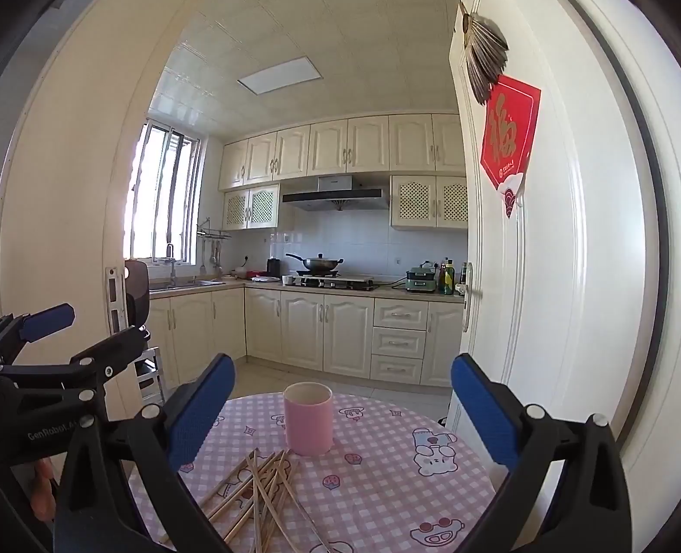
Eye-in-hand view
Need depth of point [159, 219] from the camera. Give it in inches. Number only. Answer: 81
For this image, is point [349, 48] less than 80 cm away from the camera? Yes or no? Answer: no
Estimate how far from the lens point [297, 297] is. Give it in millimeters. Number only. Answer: 2202
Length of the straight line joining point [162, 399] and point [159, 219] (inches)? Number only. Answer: 72
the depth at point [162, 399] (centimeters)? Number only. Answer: 86
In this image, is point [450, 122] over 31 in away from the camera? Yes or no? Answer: yes
